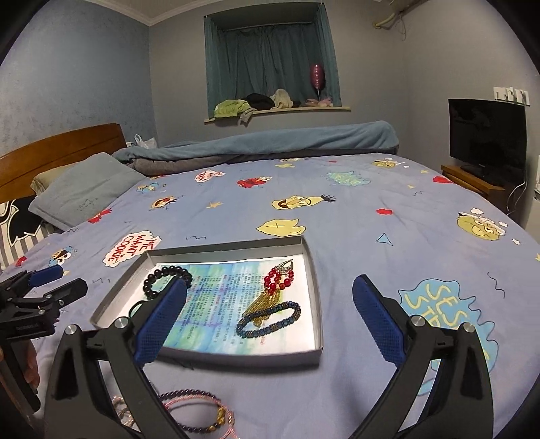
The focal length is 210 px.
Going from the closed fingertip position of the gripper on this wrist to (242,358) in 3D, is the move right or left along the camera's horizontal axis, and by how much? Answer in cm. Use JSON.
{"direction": "left", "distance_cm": 2.3}

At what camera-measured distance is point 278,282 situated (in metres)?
0.28

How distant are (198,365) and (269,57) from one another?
309.1cm

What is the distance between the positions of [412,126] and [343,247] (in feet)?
7.29

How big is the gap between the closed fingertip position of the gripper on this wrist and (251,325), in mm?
125

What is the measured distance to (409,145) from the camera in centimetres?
180.7

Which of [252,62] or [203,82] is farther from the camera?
[252,62]

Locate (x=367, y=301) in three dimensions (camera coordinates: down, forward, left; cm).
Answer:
(4.0, 9.0, -5.0)

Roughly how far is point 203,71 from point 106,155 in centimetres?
151.9

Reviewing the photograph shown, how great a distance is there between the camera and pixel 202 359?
16.3cm

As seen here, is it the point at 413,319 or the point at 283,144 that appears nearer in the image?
the point at 413,319

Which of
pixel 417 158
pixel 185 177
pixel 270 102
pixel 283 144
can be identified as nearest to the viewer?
pixel 185 177

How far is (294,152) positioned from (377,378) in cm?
108.5

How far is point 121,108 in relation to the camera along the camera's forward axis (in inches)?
56.81

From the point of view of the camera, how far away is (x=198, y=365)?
171 millimetres

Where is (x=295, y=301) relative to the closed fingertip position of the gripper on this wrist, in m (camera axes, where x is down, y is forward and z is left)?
(0.062, 0.112, -0.033)

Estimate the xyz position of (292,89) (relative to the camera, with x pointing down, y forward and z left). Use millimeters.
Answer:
(-1773, 2379, -336)

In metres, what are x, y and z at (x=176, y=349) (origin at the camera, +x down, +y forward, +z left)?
(0.123, 0.159, 0.089)

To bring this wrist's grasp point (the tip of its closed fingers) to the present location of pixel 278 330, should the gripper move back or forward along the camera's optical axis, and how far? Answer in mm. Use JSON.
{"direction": "forward", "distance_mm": 79}

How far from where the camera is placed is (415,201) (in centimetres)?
43.0

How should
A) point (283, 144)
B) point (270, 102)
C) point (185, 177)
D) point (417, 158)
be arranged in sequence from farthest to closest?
point (270, 102)
point (417, 158)
point (283, 144)
point (185, 177)

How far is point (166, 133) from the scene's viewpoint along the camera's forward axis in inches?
84.78

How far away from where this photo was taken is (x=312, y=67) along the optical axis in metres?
2.11

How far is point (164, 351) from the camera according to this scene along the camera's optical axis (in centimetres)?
16.6

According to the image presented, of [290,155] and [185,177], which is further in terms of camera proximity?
[290,155]

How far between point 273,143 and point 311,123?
4.065 ft

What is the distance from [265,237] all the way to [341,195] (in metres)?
0.26
